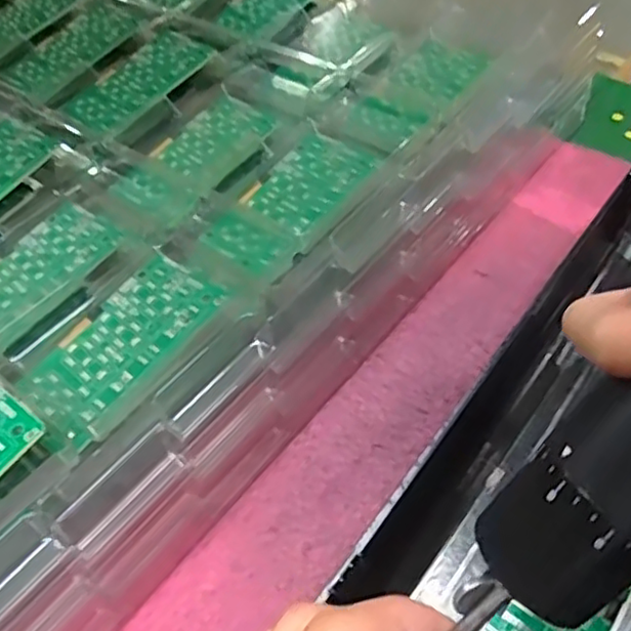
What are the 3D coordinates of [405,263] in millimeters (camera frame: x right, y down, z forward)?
(45, -26, 335)

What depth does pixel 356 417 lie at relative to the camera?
31.2 cm

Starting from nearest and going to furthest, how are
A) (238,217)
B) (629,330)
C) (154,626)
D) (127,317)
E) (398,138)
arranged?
(629,330)
(154,626)
(127,317)
(238,217)
(398,138)

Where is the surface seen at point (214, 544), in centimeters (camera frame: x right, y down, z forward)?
(-4.2, 9.6, 27.7)

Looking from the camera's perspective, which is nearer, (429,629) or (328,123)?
(429,629)

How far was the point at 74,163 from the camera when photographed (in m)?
0.352

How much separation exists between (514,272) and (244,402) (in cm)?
17.0

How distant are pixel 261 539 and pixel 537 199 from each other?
0.254 m

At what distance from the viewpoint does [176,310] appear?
0.945 ft

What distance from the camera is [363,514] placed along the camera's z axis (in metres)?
0.282

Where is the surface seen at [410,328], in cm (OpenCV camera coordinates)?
(4.9, 0.7, 34.2)

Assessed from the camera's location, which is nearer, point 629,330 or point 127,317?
point 629,330

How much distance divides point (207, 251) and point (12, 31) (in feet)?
0.858

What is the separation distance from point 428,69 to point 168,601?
0.318 metres

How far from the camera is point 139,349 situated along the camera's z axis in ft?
0.915

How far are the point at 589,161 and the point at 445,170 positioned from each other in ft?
0.413

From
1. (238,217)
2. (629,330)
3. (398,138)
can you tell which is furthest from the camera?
(398,138)

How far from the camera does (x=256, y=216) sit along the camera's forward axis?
0.329 meters

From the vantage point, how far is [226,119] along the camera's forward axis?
38.2 centimetres

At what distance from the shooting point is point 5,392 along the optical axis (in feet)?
0.809

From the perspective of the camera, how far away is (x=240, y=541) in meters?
0.276

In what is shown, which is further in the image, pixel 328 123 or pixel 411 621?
pixel 328 123

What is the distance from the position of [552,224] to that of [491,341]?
0.093 meters
